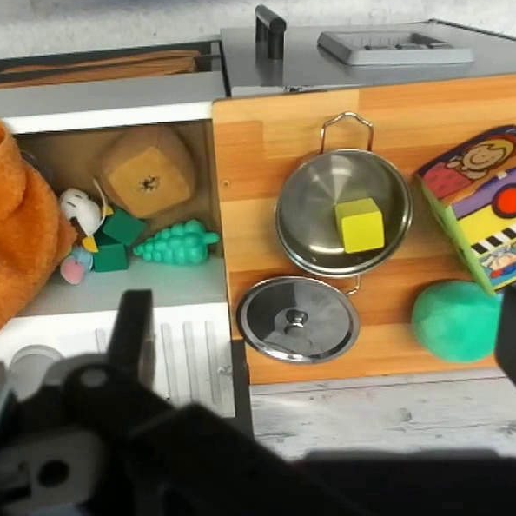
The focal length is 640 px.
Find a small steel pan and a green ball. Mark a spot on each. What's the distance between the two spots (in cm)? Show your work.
Small steel pan: pixel (313, 194), depth: about 48.3 cm
Green ball: pixel (457, 320), depth: about 46.7 cm
Gap in the image plane: about 14.0 cm
Depth gap = 48.3 - 46.7 = 1.6 cm
Total distance = sqrt(gap in the image plane^2 + depth gap^2) = sqrt(14.0^2 + 1.6^2) = 14.1 cm
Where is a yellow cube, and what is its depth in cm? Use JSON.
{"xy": [360, 225], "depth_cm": 46.8}
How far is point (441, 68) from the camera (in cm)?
52.6
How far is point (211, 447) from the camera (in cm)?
8.9
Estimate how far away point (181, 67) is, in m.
0.715
